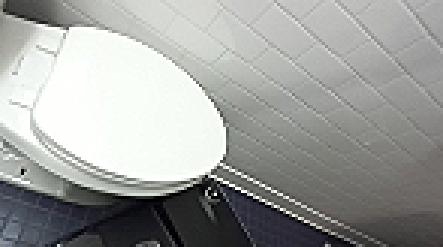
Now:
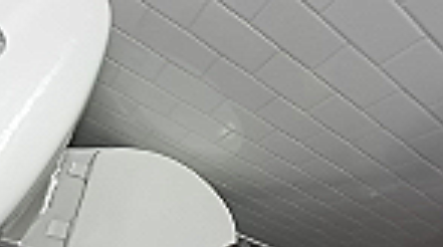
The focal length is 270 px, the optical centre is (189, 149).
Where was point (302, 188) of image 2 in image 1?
[297, 94]
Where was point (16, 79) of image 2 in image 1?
out of view
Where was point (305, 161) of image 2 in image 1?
[303, 50]
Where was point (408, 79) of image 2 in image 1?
out of view
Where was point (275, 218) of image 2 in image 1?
[268, 141]
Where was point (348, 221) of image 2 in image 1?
[343, 140]
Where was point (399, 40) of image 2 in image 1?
out of view
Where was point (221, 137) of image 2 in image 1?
[211, 17]
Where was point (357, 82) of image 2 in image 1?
out of view
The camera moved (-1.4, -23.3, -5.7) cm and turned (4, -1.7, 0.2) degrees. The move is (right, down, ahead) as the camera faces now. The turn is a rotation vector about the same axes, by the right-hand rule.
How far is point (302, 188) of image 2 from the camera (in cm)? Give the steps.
Same point in image 1: (297, 94)
Lens distortion: small
Corrected for the turn = (297, 94) rotated by (-4, 1.7, -0.2) degrees = (305, 112)
Disparity in y = 112 - 188 = -76 px
Pixels from centre = 112 - 149 = -37 px
Depth = (focal length * move down - pixels from centre * move ahead) / disparity = (270 * (-23.3) - (-37) * (-5.7)) / (-76) = (-6291 - 210.9) / (-76) = -6501.9 / (-76) = 85.6 cm
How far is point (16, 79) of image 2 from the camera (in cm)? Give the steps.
Same point in image 1: out of view, so can't triangulate
Depth ~ 25.0 cm
